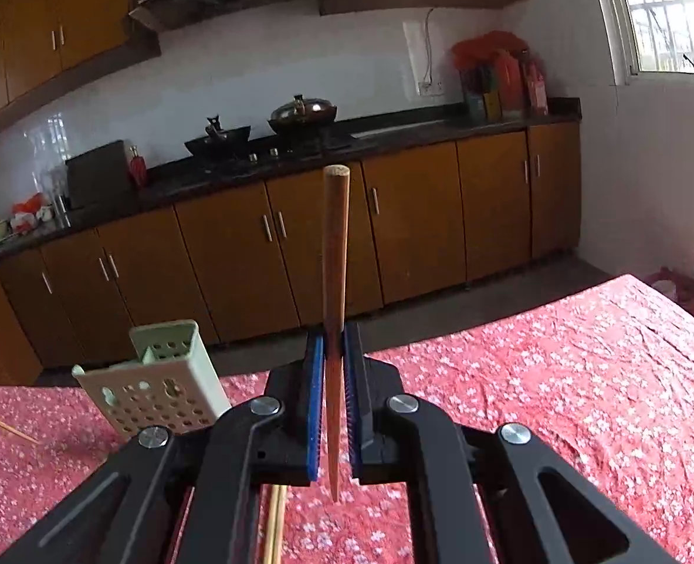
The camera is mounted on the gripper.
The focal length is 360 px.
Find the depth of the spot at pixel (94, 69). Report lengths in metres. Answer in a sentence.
The spot at pixel (94, 69) appears at a camera distance of 1.3 m.
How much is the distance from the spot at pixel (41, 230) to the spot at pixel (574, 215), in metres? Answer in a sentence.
In the real scene, the spot at pixel (41, 230) and the spot at pixel (574, 215) are separated by 2.8 m, point to point.
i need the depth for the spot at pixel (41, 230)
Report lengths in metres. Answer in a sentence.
The depth at the spot at pixel (41, 230) is 1.4 m.
